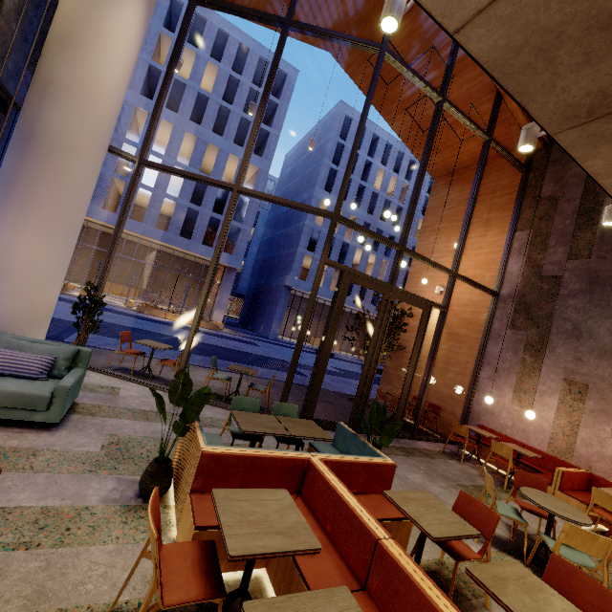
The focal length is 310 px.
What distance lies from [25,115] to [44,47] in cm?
118

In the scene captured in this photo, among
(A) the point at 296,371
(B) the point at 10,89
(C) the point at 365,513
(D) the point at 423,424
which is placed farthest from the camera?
(A) the point at 296,371

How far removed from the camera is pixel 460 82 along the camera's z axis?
30.3 feet

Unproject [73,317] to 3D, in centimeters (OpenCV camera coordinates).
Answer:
(-1037, 53, 1363)

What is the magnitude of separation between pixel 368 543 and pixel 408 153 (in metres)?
42.9

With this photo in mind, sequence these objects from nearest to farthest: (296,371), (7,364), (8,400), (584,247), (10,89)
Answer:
(8,400), (7,364), (10,89), (584,247), (296,371)

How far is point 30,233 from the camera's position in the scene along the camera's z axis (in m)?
4.76

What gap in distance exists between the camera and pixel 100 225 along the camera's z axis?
86.4 feet

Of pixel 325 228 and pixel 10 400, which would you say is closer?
pixel 10 400

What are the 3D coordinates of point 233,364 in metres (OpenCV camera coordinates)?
(-1.71, 1.40, 7.27)

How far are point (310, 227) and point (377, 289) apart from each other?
26.7 m

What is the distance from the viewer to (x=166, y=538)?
271 centimetres

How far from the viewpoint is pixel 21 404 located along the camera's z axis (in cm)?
366

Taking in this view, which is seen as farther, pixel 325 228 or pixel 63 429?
pixel 325 228

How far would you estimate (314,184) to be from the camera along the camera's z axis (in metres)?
33.3

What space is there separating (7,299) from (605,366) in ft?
37.6

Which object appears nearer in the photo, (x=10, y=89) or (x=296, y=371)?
(x=10, y=89)

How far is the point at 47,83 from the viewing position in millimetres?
4750

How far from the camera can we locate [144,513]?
116 inches

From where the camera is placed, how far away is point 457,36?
7.72 feet

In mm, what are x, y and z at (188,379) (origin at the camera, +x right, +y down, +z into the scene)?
(-1169, 730, 3055)

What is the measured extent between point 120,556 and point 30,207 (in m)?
5.04

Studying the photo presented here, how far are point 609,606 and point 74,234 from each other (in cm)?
783
